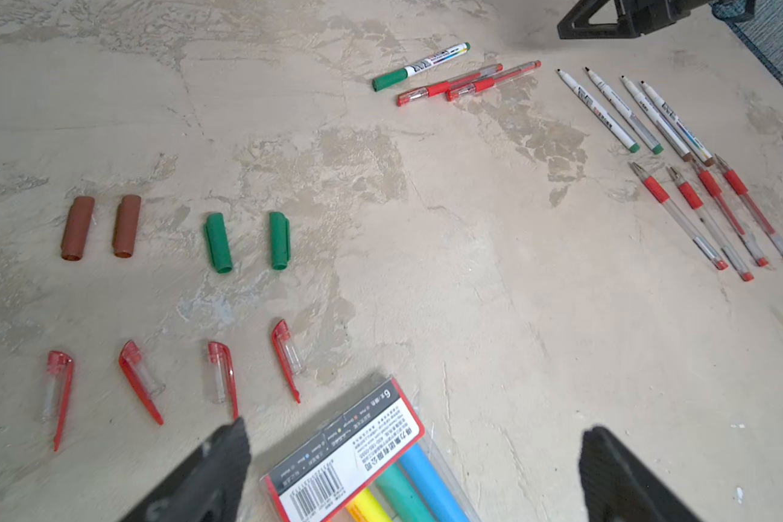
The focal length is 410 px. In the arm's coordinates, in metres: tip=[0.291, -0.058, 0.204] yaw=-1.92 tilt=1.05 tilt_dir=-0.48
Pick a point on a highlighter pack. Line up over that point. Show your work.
Highlighter pack: pixel (370, 499)
Where the gripper would land: (343, 481)
Error right in the picture ≈ 0.017 m
Error up in the picture ≈ -0.009 m
Picture right, in the arm's axes = (cos(yaw), sin(yaw)) = (cos(-1.92), sin(-1.92)) = (-0.342, -0.940)
Picture up, in the arm's axes = (-sin(yaw), cos(yaw)) = (0.940, -0.342)
Move = error right × picture right + error up × picture up = 0.017 × (-0.342, -0.940) + (-0.009) × (0.940, -0.342) = (-0.014, -0.013) m
Target = tip + move = (0.291, -0.058) + (-0.014, -0.013) = (0.277, -0.071) m
Length of the move = √((-0.014)² + (-0.013)²) = 0.019 m
Lined up before moving (within 0.02 m)? 0.019 < 0.02, so yes
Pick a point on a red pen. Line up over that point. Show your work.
Red pen: pixel (494, 80)
Where the gripper would land: (343, 481)
Error right in the picture ≈ 0.140 m
Error up in the picture ≈ 0.365 m
Picture right, in the arm's axes = (cos(yaw), sin(yaw)) = (cos(-1.92), sin(-1.92)) = (-0.342, -0.940)
Picture up, in the arm's axes = (-sin(yaw), cos(yaw)) = (0.940, -0.342)
Move = error right × picture right + error up × picture up = 0.140 × (-0.342, -0.940) + 0.365 × (0.940, -0.342) = (0.295, -0.256) m
Target = tip + move = (0.291, -0.058) + (0.295, -0.256) = (0.586, -0.314) m
Length of the move = √(0.295² + (-0.256)²) = 0.391 m
Lined up before moving (within 0.02 m)? 0.391 ≥ 0.02, so no
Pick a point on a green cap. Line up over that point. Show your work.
Green cap: pixel (394, 77)
Where the gripper would land: (343, 481)
Error right in the picture ≈ 0.023 m
Error up in the picture ≈ 0.333 m
Picture right, in the arm's axes = (cos(yaw), sin(yaw)) = (cos(-1.92), sin(-1.92)) = (-0.342, -0.940)
Picture up, in the arm's axes = (-sin(yaw), cos(yaw)) = (0.940, -0.342)
Move = error right × picture right + error up × picture up = 0.023 × (-0.342, -0.940) + 0.333 × (0.940, -0.342) = (0.305, -0.136) m
Target = tip + move = (0.291, -0.058) + (0.305, -0.136) = (0.596, -0.194) m
Length of the move = √(0.305² + (-0.136)²) = 0.334 m
Lined up before moving (within 0.02 m)? 0.334 ≥ 0.02, so no
